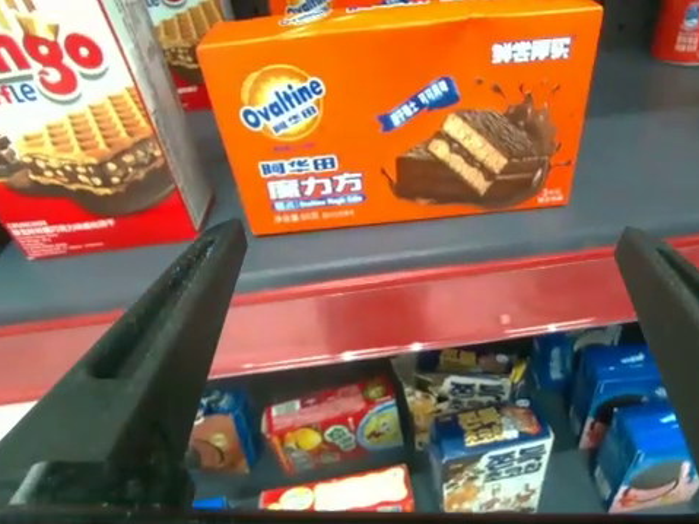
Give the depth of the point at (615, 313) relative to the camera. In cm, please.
23.6 centimetres
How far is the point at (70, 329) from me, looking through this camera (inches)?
9.3 inches
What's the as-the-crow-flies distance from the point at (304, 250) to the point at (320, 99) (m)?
0.076 metres
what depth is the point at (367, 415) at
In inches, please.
21.5 inches
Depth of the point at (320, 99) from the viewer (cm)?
21.8 centimetres
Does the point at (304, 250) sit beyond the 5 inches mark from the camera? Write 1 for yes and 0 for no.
1
